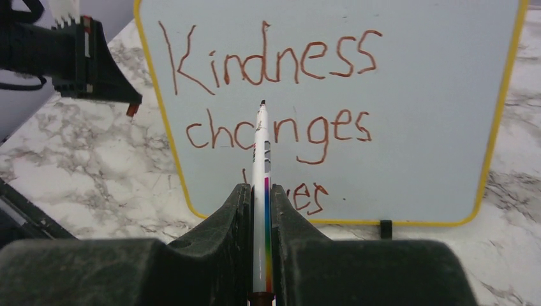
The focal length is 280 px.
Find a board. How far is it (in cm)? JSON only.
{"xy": [378, 74], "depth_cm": 26.1}
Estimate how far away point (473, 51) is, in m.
0.239
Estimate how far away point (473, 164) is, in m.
0.280
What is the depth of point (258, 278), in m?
0.103
